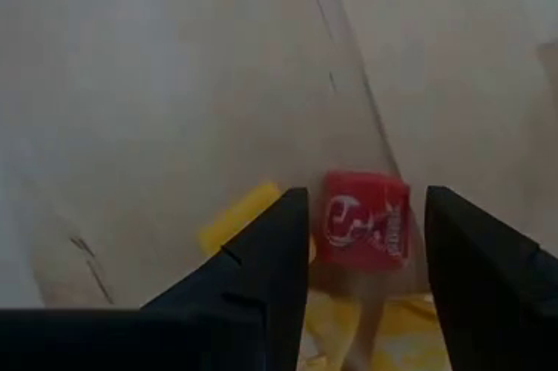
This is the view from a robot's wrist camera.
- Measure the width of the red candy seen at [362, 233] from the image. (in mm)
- Measured across, the red candy seen at [362, 233] comes to 21 millimeters.
